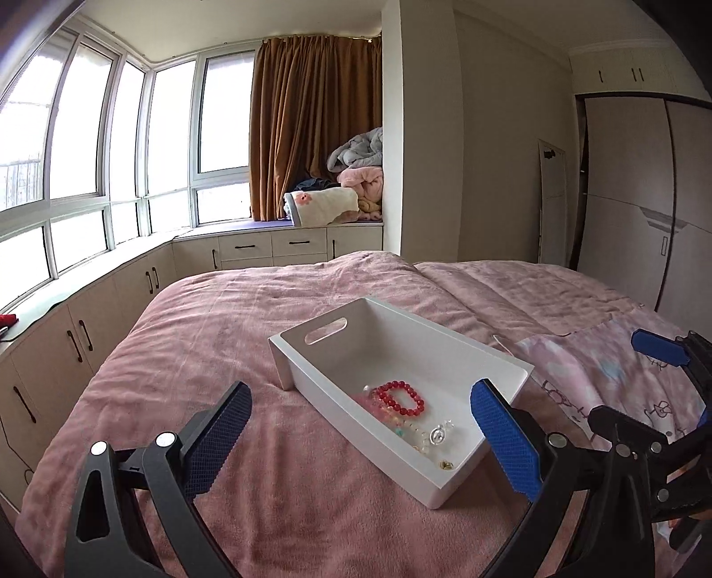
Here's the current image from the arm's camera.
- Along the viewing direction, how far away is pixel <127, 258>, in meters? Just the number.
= 1.018
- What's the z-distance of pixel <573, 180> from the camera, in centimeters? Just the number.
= 160.9
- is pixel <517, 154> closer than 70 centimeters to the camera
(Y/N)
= N
